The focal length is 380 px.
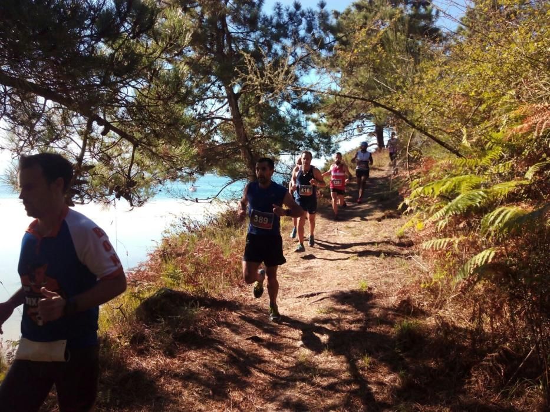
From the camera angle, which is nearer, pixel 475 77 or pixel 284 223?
pixel 475 77

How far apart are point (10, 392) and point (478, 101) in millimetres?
5276

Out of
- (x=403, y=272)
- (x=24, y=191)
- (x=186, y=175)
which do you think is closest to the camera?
(x=24, y=191)

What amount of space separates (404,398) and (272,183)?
271cm

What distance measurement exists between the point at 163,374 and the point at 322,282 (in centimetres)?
306

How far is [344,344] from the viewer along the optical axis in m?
4.12

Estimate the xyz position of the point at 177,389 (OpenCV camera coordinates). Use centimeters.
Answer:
(-90, 170, 351)

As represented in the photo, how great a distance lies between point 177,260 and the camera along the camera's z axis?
707cm

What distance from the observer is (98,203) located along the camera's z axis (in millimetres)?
6137

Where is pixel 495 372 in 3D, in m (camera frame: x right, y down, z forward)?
(1.73, 1.31, 2.99)

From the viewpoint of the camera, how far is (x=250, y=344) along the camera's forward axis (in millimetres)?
4332

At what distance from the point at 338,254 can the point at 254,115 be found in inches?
174

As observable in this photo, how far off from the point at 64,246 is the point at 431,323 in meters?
3.43

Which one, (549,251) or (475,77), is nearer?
(549,251)

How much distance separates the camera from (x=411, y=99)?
539 cm

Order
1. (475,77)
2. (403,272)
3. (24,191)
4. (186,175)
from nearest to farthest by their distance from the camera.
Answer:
1. (24,191)
2. (475,77)
3. (403,272)
4. (186,175)

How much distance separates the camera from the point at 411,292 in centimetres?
461

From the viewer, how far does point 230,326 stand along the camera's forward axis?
15.6 feet

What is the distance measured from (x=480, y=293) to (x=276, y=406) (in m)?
2.12

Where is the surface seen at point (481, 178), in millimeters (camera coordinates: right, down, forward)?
(2141, -290, 3934)

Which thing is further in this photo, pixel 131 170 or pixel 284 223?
pixel 284 223

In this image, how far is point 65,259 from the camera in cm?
201

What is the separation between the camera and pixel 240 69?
8742 mm
